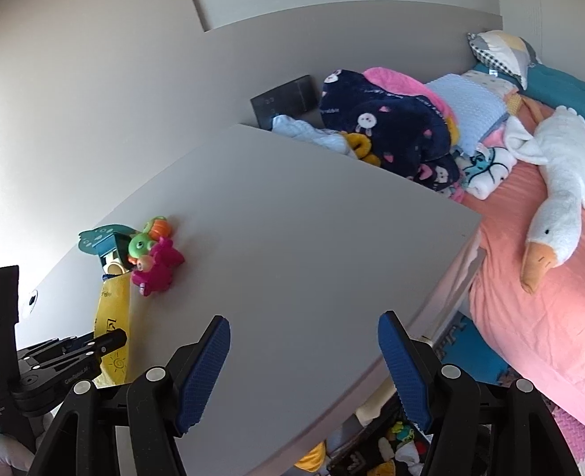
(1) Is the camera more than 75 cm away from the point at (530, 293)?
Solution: no
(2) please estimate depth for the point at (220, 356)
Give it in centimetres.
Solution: 10
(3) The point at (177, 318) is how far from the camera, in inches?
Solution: 9
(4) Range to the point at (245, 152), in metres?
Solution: 0.43
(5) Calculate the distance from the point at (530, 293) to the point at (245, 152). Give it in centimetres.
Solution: 63
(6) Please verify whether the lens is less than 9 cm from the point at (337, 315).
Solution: no
